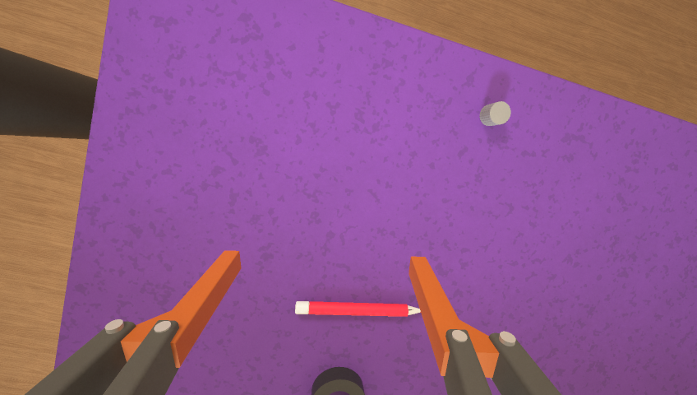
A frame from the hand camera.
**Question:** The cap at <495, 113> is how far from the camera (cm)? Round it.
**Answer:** 29

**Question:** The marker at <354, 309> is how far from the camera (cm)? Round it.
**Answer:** 31

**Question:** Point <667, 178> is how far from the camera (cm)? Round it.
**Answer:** 34

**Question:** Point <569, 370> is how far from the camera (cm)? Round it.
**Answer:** 37

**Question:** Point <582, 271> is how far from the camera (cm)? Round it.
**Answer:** 35

